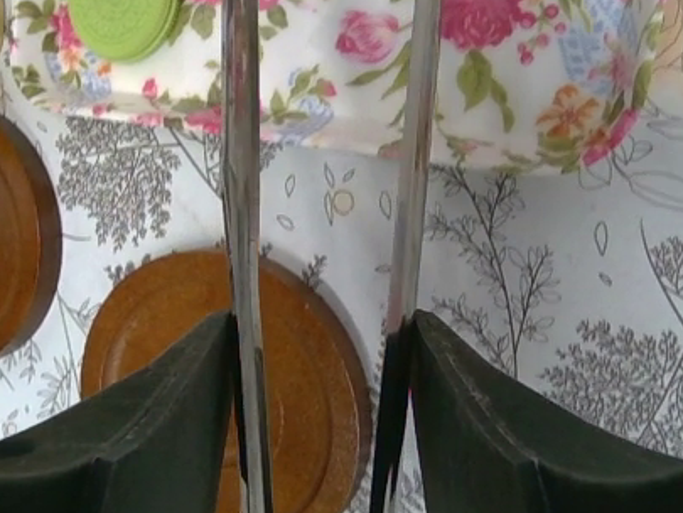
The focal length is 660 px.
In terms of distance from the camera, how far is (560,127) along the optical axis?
7.09 inches

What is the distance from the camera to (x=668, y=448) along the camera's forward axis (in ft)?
0.591

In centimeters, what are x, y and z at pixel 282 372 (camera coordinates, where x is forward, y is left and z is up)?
(21.3, 1.9, -3.7)

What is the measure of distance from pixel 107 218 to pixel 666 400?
0.640ft

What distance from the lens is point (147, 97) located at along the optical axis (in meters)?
0.229

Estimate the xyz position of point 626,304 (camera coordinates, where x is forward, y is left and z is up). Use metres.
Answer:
(0.181, -0.077, -0.013)

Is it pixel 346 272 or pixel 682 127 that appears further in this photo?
pixel 346 272

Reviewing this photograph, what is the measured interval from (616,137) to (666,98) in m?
0.024

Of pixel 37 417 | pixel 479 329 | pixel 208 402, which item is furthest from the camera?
pixel 37 417

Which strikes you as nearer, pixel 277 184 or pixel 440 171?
pixel 440 171

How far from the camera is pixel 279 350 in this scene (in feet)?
0.695

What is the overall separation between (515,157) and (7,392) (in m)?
0.228

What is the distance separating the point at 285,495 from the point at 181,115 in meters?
0.128

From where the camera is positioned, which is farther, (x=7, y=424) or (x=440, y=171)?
(x=7, y=424)

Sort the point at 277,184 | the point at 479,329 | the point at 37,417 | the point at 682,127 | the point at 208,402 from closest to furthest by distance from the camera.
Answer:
the point at 208,402 → the point at 682,127 → the point at 479,329 → the point at 277,184 → the point at 37,417

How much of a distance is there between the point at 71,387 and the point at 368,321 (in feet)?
0.427

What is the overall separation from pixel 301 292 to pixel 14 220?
12.4 centimetres

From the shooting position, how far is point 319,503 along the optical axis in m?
0.213

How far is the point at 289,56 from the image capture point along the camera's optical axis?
20.8 centimetres

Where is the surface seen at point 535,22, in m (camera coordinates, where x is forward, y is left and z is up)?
(0.180, -0.053, 0.064)

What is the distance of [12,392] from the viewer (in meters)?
0.274

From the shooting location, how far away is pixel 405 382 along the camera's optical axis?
14.8 centimetres

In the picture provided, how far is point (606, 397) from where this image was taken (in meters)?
0.185
